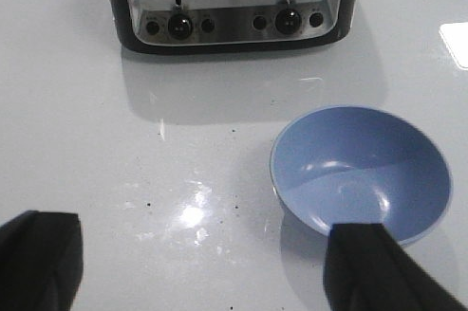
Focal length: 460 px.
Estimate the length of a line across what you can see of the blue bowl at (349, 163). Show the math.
Real size ~ 13.2 cm
Edge pixels: (271, 163), (450, 182)
Size in the image = sqrt((450 - 271)**2 + (182 - 163)**2) = 180 px
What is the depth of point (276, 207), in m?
0.405
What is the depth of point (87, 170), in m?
0.441
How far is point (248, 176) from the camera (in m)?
0.426
